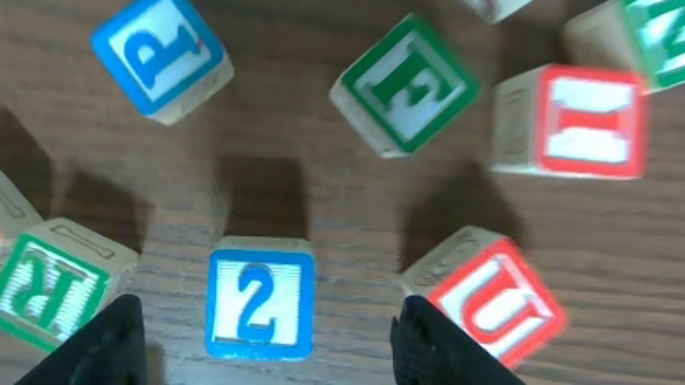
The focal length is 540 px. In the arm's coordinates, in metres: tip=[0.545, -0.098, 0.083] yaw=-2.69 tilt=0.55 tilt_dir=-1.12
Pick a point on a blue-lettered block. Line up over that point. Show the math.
Blue-lettered block: pixel (263, 268)
Going straight down, the gripper lands at: (260, 277)
Gap right in the image ≈ 0.000 m
Gap up in the image ≈ 0.002 m
Image right, in the arm's axes = (cos(yaw), sin(yaw)) = (cos(-2.69), sin(-2.69)) = (-0.900, -0.436)
Image up, in the arm's axes = (-sin(yaw), cos(yaw)) = (0.436, -0.900)
Move = gap right * image right + gap up * image up = 0.000 * (-0.900, -0.436) + 0.002 * (0.436, -0.900) = (0.001, -0.002) m
New position = tip + move = (0.545, -0.098) + (0.001, -0.002) = (0.546, -0.100) m
Distance to move = sqrt(0.001^2 + (-0.002)^2) = 0.002 m
Lined up before the move (within 0.02 m)? 0.002 < 0.02, so yes
